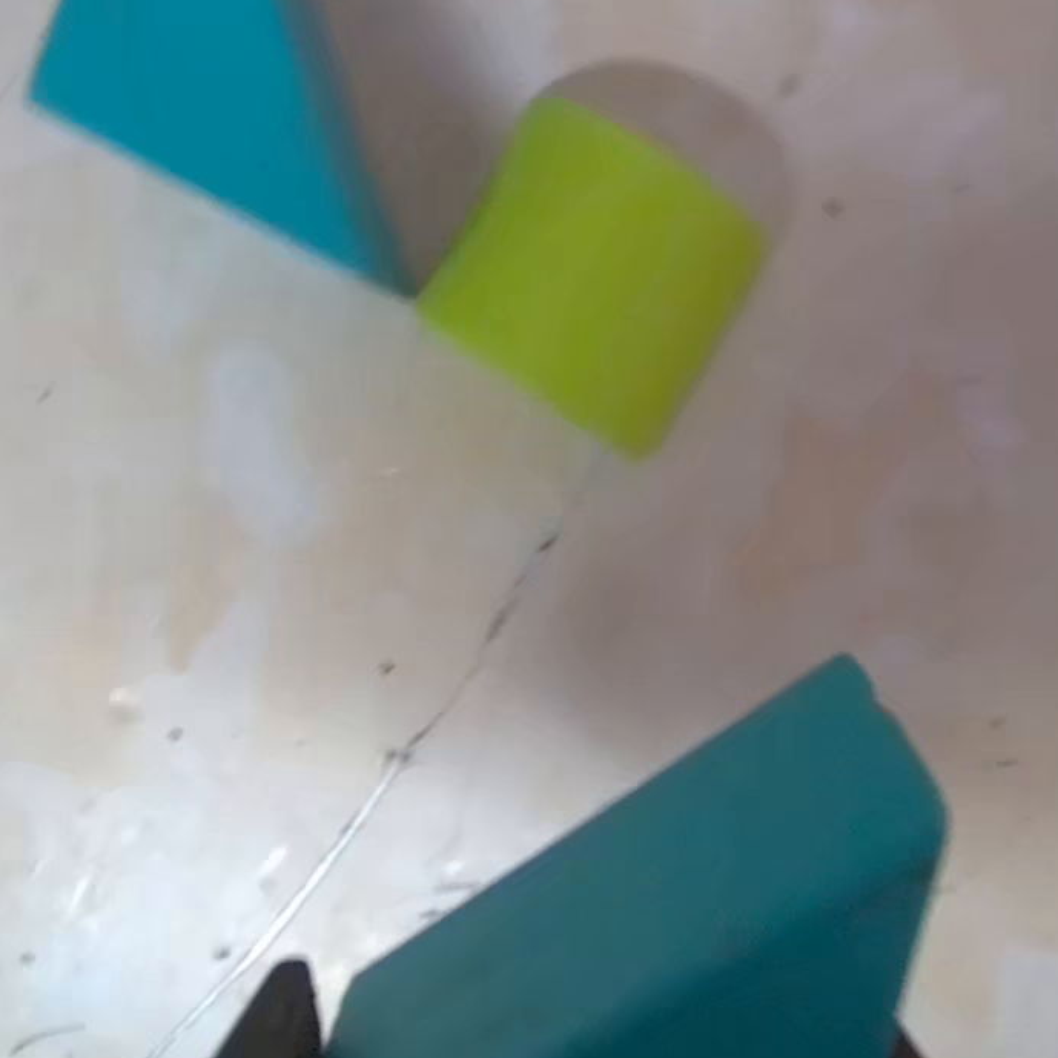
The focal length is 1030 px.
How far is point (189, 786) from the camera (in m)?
0.139
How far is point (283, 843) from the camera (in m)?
0.140
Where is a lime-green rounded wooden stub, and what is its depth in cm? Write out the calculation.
Location: (590, 284)
Edge pixels: (481, 203), (718, 343)
Span in pixels = sqrt((718 - 481)**2 + (343 - 203)**2) = 275 px
Physical span ~ 3.2 cm
Distance = focal length * physical span / span in pixels = 1030 * 3.2 / 275 = 12.0 cm
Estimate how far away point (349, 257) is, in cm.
10.5
